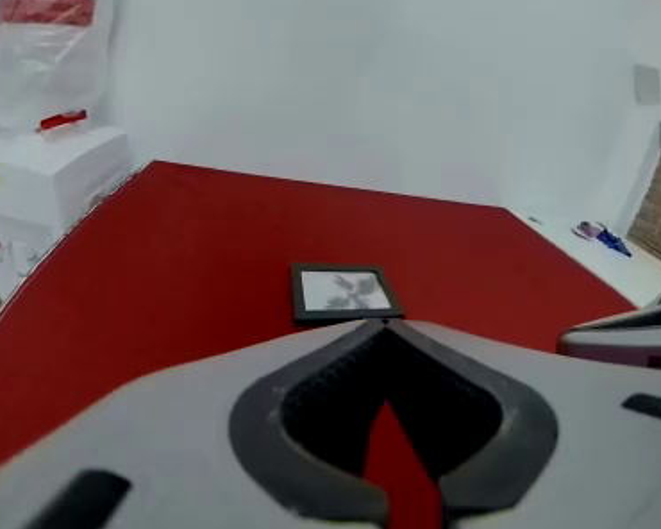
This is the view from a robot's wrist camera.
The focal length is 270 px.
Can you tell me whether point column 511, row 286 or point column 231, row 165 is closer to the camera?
Point column 511, row 286

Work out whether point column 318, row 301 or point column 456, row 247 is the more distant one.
Point column 456, row 247

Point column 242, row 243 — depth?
Approximately 18.4 in

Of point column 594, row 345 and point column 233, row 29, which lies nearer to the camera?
Point column 594, row 345

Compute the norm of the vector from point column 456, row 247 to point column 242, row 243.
Approximately 17.9 in

